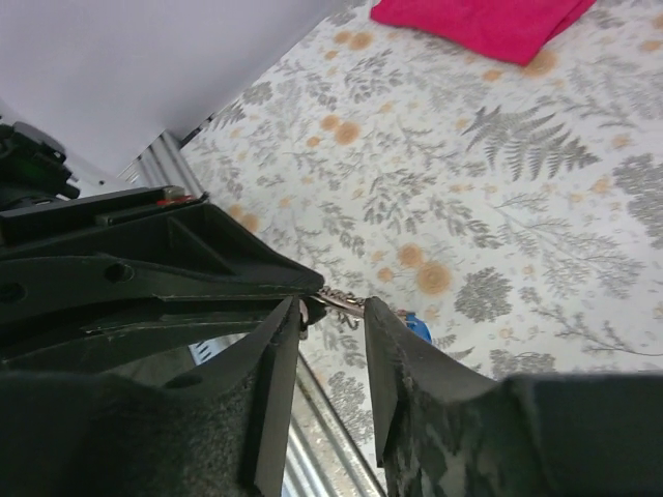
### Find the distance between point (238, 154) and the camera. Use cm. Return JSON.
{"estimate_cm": 67.6}

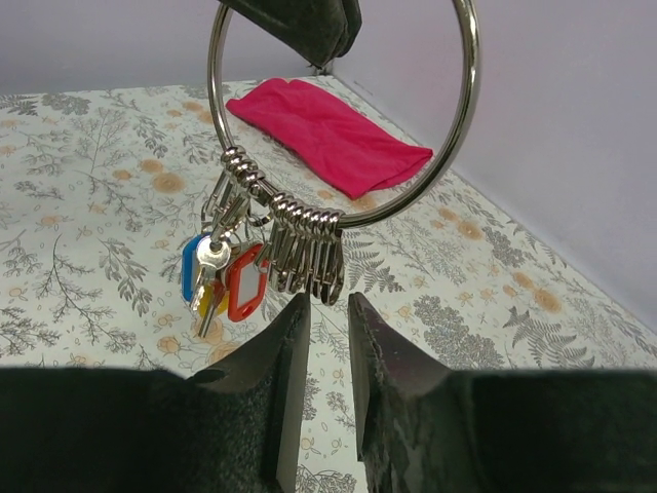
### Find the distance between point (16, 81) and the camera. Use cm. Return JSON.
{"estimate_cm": 59.8}

